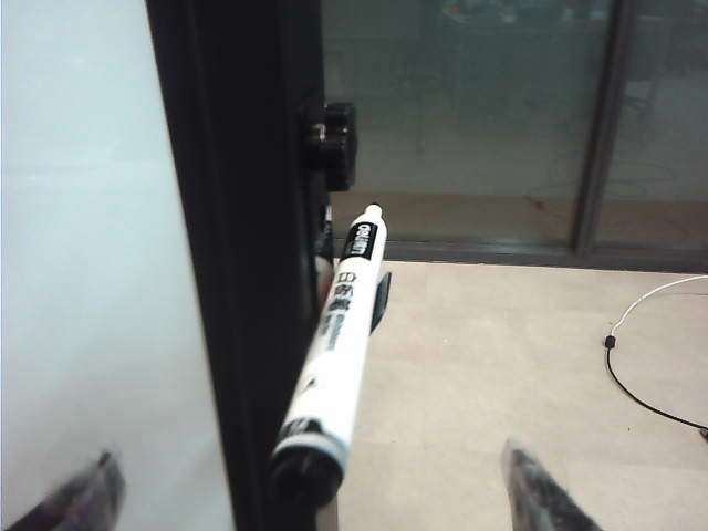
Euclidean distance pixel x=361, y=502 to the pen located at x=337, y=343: 100.5 cm
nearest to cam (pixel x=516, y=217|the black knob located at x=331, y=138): the black knob located at x=331, y=138
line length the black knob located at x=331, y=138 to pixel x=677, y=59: 195.4 cm
